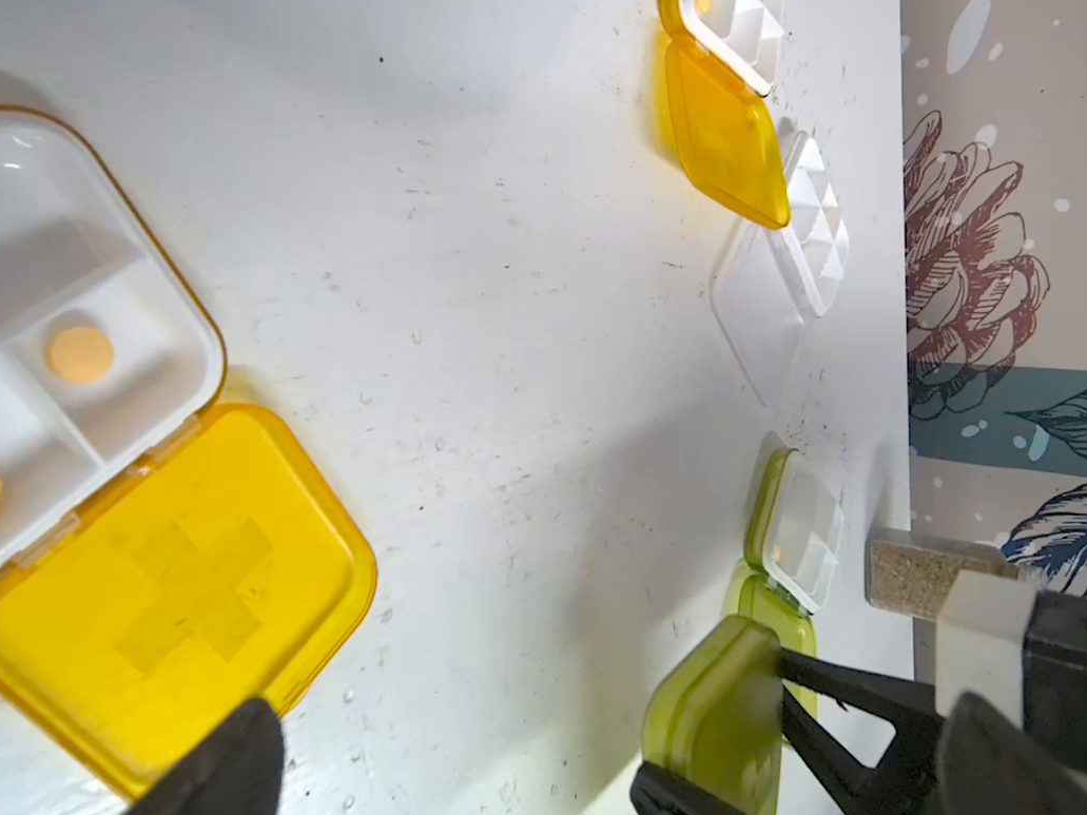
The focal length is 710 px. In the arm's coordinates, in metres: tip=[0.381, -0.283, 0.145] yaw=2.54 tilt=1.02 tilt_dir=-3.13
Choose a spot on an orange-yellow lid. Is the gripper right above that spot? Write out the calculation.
Orange-yellow lid: pixel (200, 598)
Going straight down, the gripper lands at: (190, 565)
Error right in the picture ≈ 0.003 m
Error up in the picture ≈ -0.008 m
Picture right, in the arm's axes = (cos(yaw), sin(yaw)) = (cos(2.54), sin(2.54)) = (-0.824, 0.566)
Picture up, in the arm's axes = (-sin(yaw), cos(yaw)) = (-0.566, -0.824)
Move = error right × picture right + error up × picture up = 0.003 × (-0.824, 0.566) + (-0.008) × (-0.566, -0.824) = (0.002, 0.008) m
New position = tip + move = (0.381, -0.283) + (0.002, 0.008) = (0.383, -0.275) m
Distance to move = √(0.002² + 0.008²) = 0.008 m
Lined up (within 0.02 m)? 0.008 < 0.02, so yes
